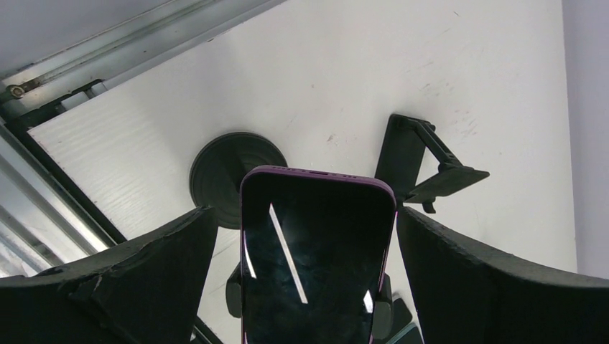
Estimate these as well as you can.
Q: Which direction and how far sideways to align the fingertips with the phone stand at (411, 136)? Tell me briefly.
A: About 14.2 cm to the right, I think.
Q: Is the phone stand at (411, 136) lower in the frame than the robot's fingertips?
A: No.
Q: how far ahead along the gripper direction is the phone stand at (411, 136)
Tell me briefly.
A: The phone stand at (411, 136): 23.7 cm.
